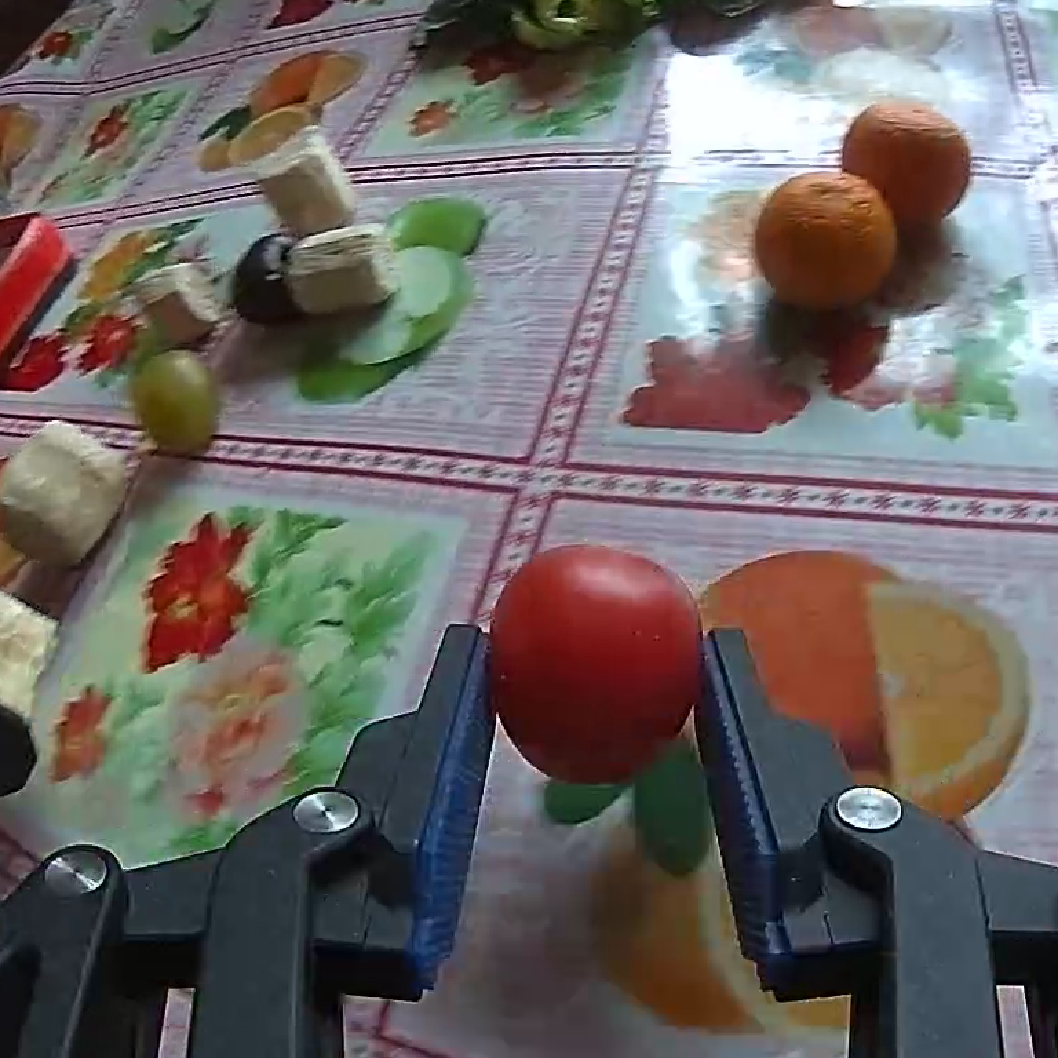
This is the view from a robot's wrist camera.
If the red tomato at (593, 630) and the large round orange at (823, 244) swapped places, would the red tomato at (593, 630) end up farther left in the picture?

no

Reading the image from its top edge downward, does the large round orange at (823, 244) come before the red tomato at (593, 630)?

yes

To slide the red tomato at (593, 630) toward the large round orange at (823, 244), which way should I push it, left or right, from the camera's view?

right

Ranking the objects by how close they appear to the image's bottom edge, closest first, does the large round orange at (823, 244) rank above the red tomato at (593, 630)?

no

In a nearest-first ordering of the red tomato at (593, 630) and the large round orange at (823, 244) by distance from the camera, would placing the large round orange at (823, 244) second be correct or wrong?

correct

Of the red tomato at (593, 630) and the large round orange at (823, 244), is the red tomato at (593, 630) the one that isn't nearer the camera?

no

